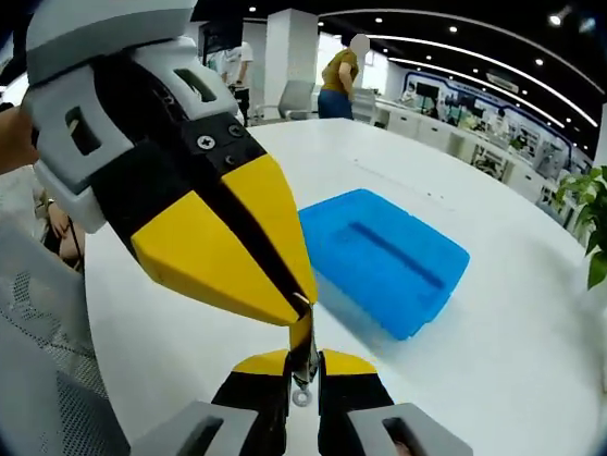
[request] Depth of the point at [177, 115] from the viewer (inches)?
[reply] 2.4 inches
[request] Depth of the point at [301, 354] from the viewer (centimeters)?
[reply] 8.2 centimeters
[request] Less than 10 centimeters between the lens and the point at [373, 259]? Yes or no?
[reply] no
